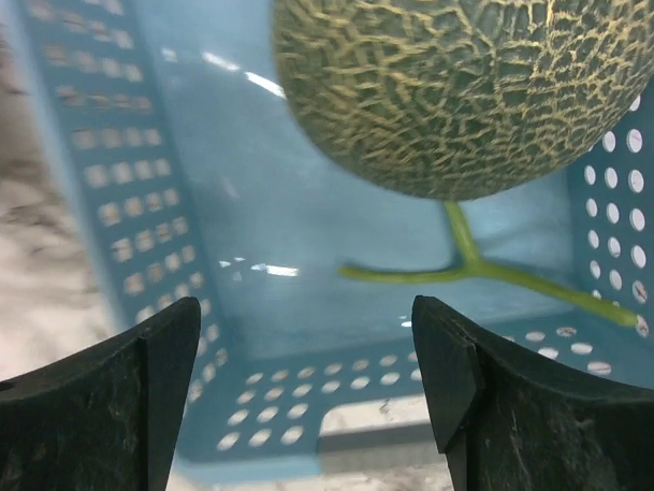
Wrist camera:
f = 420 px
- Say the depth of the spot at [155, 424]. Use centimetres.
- 10.6 centimetres.
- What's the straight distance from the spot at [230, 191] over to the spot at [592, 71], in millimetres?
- 170 millimetres.
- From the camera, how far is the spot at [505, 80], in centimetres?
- 10.5 centimetres.
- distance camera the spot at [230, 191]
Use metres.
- 0.227 metres.
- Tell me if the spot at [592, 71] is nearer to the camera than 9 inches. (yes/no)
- Yes.
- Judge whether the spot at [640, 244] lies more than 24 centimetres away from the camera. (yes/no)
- No.
